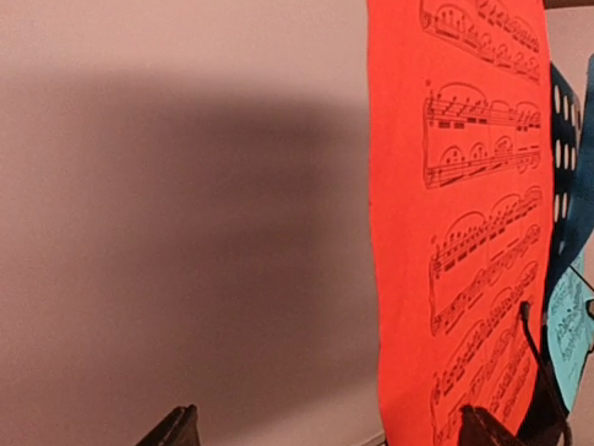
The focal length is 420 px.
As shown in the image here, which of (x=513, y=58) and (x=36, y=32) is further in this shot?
(x=36, y=32)

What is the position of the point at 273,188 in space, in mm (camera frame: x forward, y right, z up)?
(590, -33, 49)

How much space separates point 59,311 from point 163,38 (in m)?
0.351

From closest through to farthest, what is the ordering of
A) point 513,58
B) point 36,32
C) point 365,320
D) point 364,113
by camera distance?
point 513,58
point 36,32
point 364,113
point 365,320

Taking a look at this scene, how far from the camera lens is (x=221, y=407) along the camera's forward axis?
59.2 centimetres

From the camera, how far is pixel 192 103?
498 mm

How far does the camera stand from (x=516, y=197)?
0.182m

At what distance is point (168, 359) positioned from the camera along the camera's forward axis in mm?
533

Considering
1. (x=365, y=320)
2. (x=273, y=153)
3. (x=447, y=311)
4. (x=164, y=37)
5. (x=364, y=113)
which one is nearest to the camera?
(x=447, y=311)

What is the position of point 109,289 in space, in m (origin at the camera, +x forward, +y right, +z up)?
(0.474, -0.230, -0.081)

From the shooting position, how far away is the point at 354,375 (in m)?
0.754

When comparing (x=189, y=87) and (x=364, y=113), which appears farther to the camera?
(x=364, y=113)

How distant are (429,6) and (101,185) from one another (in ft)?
1.431

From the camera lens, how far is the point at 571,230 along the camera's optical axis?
270 mm

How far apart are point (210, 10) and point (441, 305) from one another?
0.495 metres

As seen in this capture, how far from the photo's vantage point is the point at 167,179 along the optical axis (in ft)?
1.632

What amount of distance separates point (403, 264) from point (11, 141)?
1.476 feet

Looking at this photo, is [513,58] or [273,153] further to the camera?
[273,153]

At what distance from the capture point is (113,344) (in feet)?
1.591

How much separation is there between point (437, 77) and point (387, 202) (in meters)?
0.046

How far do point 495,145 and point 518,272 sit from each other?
0.078 meters

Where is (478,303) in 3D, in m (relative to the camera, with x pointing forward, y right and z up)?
(0.156, 0.073, -0.033)

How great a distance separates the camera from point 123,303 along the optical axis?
0.487m
